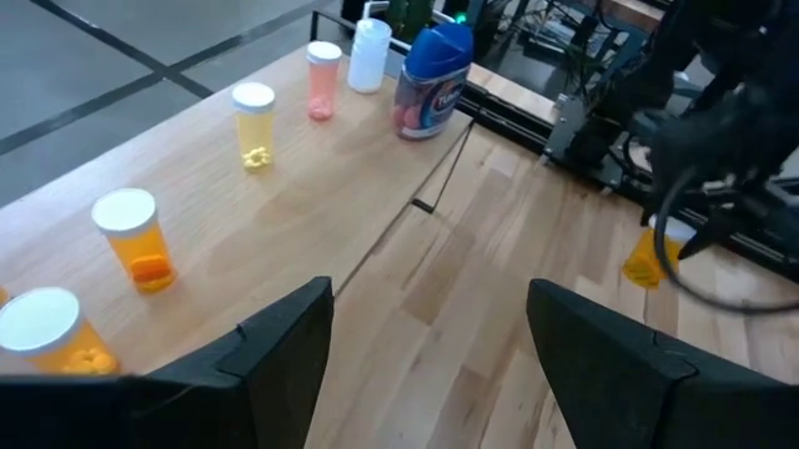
Prompt: Were the wrist camera rolled upside down about its lens axis, would the yellowish bottle @ (254, 95) show up to the left or right of the white cap @ (40, 316)?
A: right
B: left
Response: B

Prompt: Once the picture is rotated 180 degrees, which would have the larger top-origin y pixel value, the pink bottle @ (322, 50) or the white cap @ (40, 316)?
A: the white cap
B: the pink bottle
Response: B

Prompt: If the white cap @ (40, 316) were put where the pink bottle @ (322, 50) is and the pink bottle @ (322, 50) where the white cap @ (40, 316) is, would the pink bottle @ (322, 50) be moving toward the camera?
A: yes
B: no
Response: A

Prompt: If I drag the pink bottle @ (322, 50) straight toward the white cap @ (40, 316), which way does it move in the image, left or right?
A: right
B: left
Response: B

Prompt: If the camera were rotated 180 degrees about its viewing axis, would the pink bottle @ (322, 50) appear to the left of the gripper?
A: yes
B: no
Response: B

Prompt: A vertical line starts at the photo's centre and slides sideways. To cross the yellowish bottle @ (254, 95) before reaching a side edge, which way should it slide, right or left?
A: left
B: right
Response: A

